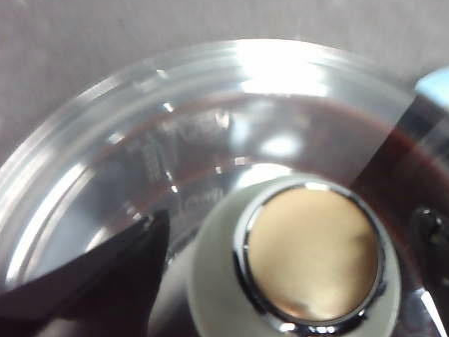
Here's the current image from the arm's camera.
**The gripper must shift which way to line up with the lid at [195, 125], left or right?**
Left.

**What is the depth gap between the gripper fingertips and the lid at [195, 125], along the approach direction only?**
4.3 in.

